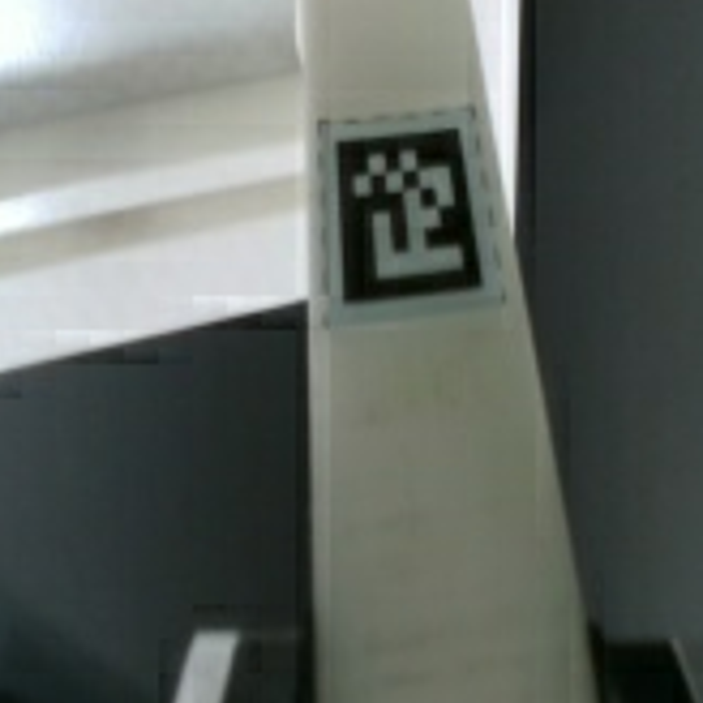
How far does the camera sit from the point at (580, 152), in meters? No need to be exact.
0.24 m or so.
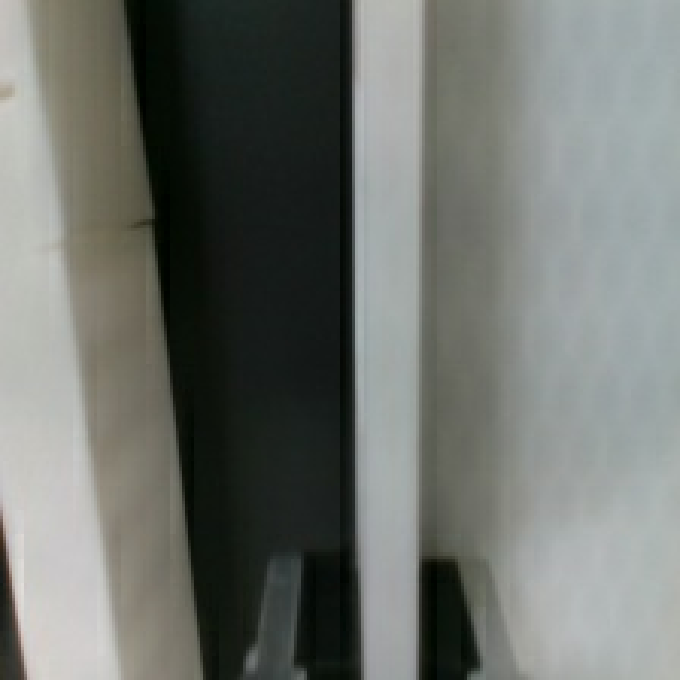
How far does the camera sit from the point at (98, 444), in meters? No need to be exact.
0.09 m or so.
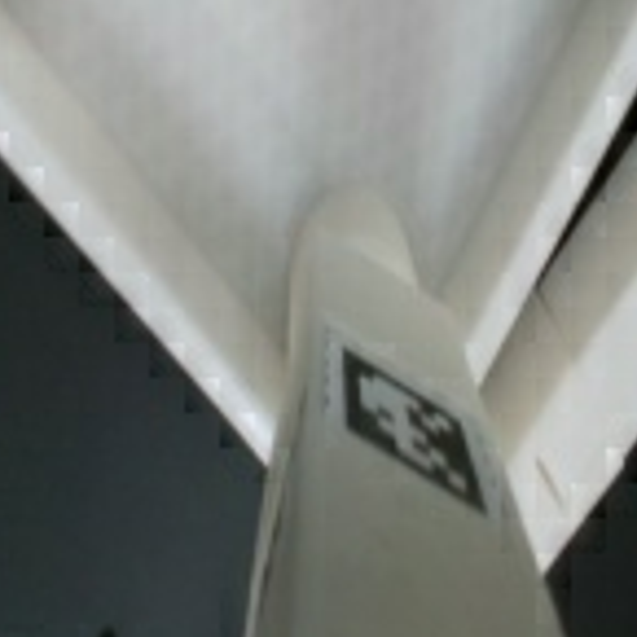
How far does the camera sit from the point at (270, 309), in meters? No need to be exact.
0.19 m or so.
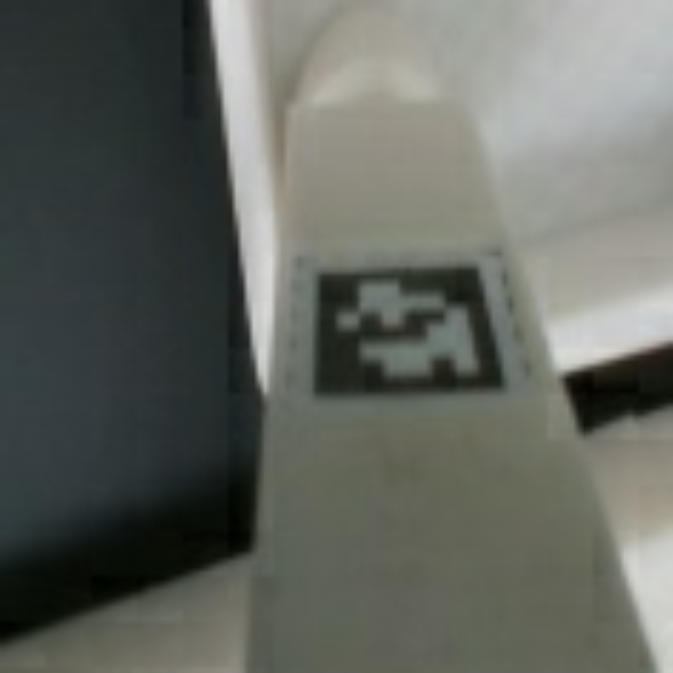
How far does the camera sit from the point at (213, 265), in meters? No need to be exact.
0.20 m or so.
